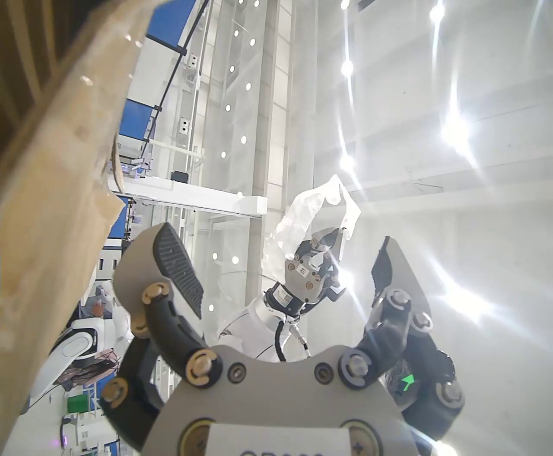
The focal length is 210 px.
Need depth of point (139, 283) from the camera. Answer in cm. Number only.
8.1
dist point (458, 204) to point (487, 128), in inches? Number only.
59.2
